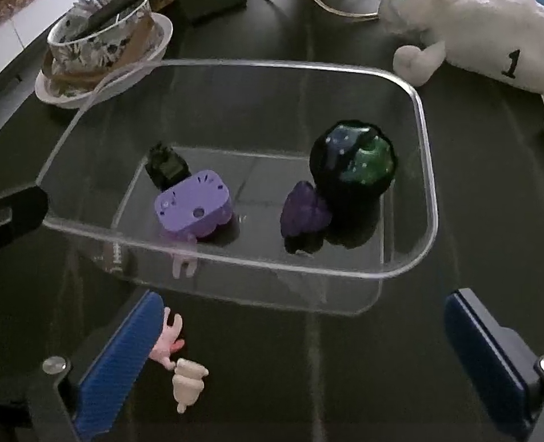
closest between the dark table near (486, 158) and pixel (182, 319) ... Pixel (182, 319).
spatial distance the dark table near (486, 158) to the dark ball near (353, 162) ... 7 in.
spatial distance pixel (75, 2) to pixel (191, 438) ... 22 in.
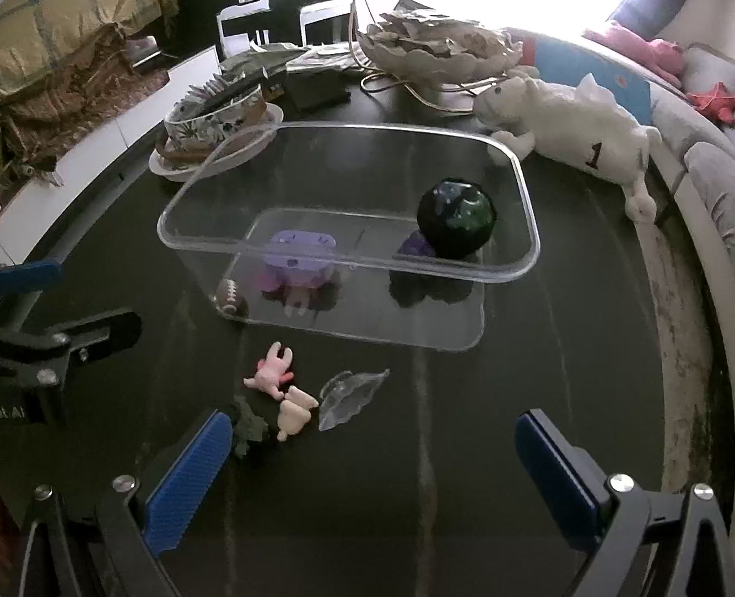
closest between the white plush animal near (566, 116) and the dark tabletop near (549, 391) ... The dark tabletop.
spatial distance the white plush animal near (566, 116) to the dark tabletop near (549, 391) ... 14 in.
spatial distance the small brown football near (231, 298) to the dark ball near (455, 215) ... 7 in.
